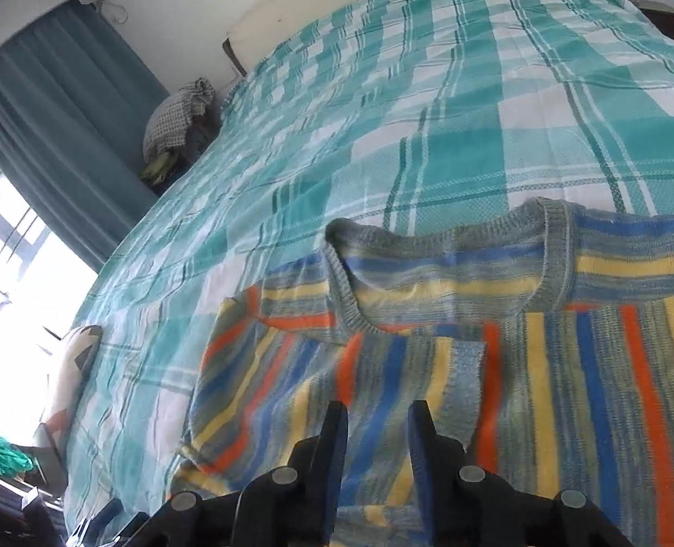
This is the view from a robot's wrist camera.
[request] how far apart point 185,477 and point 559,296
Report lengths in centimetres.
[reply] 28 centimeters
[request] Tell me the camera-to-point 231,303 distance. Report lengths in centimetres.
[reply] 30 centimeters
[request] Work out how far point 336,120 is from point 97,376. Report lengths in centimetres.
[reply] 65 centimeters
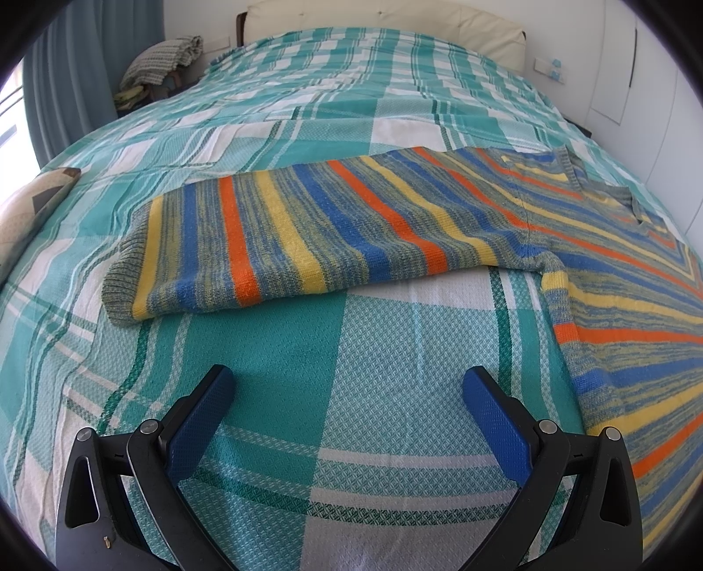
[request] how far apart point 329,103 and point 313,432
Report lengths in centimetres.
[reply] 35 centimeters
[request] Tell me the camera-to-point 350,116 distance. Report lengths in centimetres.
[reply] 26 centimeters
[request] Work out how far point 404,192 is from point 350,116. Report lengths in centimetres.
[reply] 17 centimeters
